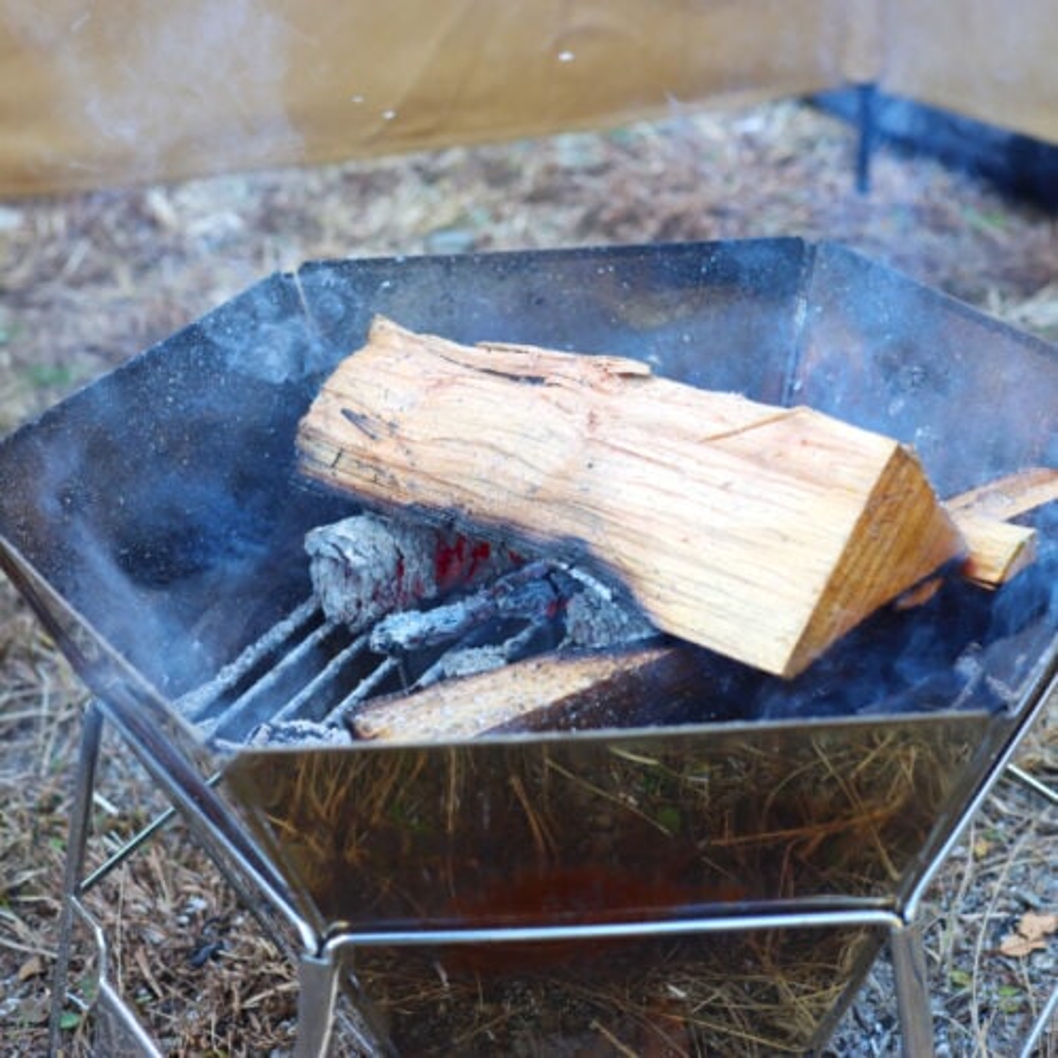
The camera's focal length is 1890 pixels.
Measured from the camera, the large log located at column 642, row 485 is 90.0 cm away.
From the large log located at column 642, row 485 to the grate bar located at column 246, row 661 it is 23.1 cm.
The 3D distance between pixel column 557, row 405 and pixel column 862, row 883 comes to 28.2 cm.
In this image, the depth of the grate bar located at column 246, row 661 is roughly 97.5 cm.
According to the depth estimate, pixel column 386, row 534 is 99.6 cm from the camera.
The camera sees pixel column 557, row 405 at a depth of 95.5 cm.
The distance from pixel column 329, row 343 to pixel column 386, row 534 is 14.7 cm.
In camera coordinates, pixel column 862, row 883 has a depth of 84.0 cm.
